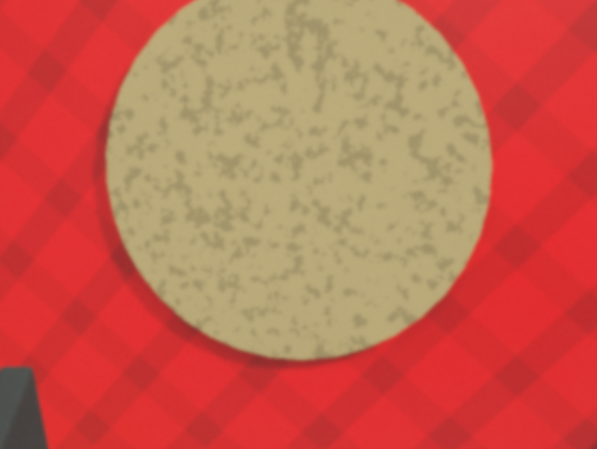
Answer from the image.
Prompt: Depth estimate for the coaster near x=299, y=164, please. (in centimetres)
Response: ~20.7 centimeters

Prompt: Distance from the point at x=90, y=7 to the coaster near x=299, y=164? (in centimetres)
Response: ~6.7 centimeters

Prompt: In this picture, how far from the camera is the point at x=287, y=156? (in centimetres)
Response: ~20.7 centimeters

